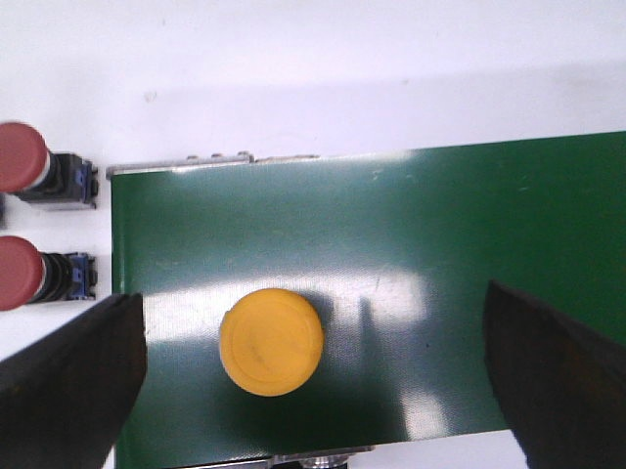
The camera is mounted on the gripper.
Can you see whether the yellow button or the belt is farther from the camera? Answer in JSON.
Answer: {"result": "belt"}
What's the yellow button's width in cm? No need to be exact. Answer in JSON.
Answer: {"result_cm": 4}
